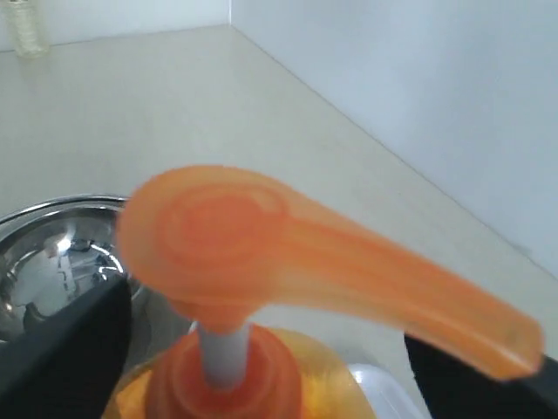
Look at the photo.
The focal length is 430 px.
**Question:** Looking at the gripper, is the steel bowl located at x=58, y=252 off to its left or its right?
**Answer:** Left, judging by the image.

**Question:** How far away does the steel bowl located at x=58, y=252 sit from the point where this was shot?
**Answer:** 363 millimeters from the camera.

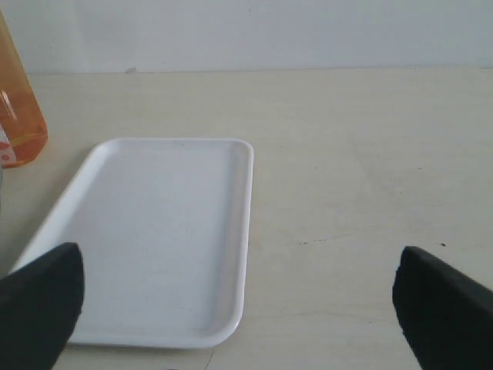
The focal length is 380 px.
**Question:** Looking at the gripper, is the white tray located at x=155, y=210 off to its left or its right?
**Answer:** Left, judging by the image.

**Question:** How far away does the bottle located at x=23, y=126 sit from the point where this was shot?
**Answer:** 445 millimeters from the camera.

